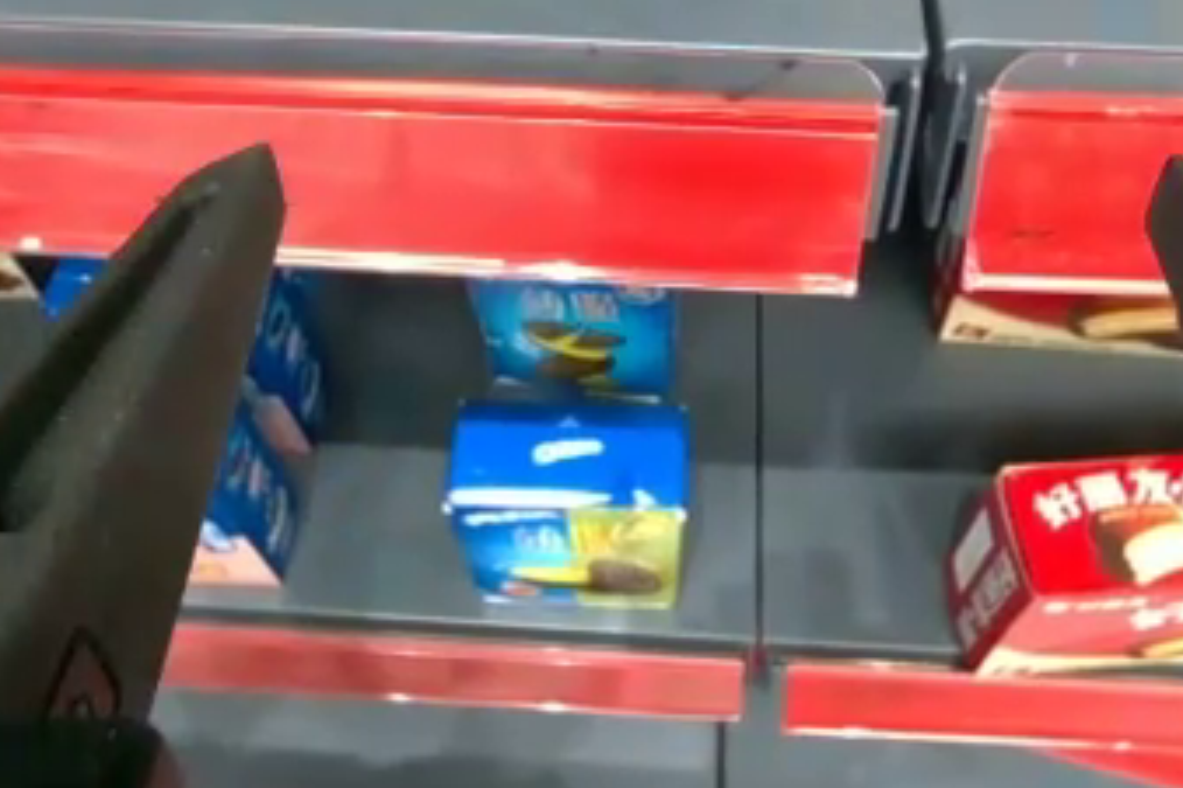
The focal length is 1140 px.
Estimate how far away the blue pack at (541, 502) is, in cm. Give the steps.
Real size ≈ 9.6 cm
Edge pixels: (446, 498), (683, 508)
Apparent size = sqrt((683 - 446)^2 + (508 - 498)^2) = 237 px
Distance = focal length * real size / apparent size = 1140 * 9.6 / 237 = 46.2 cm
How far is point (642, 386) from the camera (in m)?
0.590
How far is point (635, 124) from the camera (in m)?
0.209
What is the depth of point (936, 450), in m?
0.600
